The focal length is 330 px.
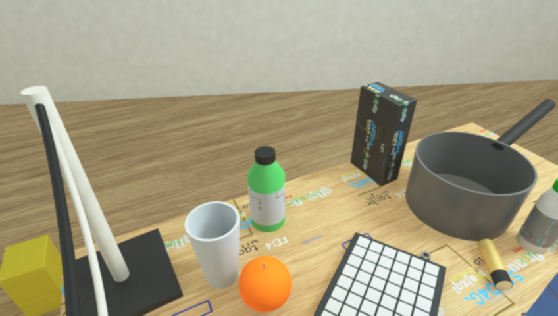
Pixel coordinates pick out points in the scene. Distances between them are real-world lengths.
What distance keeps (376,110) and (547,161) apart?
40.1 cm

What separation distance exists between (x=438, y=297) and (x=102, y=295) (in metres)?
0.379

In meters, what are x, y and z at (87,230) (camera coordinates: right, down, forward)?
(-0.176, 0.066, 0.304)

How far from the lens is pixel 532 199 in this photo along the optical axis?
1.895ft

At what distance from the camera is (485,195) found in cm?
45.2

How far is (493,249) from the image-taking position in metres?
0.466

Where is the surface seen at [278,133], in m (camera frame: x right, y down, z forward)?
(-0.002, -0.182, 2.439)

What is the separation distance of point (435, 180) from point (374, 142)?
133mm

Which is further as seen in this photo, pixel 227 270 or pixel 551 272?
pixel 551 272

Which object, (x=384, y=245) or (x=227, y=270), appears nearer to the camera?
(x=227, y=270)

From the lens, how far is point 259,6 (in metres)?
2.604

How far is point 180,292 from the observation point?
428mm

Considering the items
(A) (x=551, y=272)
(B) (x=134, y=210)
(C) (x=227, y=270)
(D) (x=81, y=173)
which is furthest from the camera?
(B) (x=134, y=210)

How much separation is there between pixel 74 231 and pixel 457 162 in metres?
1.778

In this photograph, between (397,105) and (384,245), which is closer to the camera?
(384,245)

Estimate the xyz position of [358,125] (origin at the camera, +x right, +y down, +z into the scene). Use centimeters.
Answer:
(14.8, -6.1, 61.6)

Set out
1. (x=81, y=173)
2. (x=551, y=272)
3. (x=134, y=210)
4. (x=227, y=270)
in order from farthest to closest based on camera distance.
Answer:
(x=134, y=210) → (x=551, y=272) → (x=227, y=270) → (x=81, y=173)

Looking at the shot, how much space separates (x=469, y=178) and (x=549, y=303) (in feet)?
1.513

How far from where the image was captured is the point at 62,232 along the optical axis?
0.226 metres

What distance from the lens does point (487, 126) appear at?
2.474 m

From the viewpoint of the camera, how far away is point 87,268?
1.499ft

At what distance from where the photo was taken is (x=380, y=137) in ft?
1.881

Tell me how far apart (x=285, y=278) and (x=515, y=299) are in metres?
0.301
